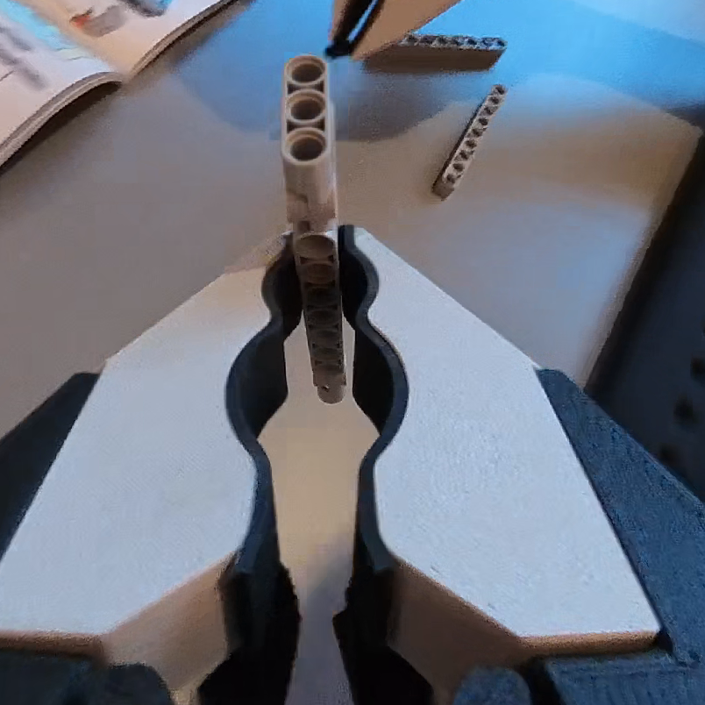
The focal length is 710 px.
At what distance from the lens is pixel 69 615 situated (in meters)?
0.067

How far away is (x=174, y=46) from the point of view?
0.277 meters

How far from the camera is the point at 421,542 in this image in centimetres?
7.5

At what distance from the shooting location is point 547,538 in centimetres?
7.5

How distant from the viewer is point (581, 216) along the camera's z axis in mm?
316

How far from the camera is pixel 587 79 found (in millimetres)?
356

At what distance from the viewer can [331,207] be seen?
0.357 feet
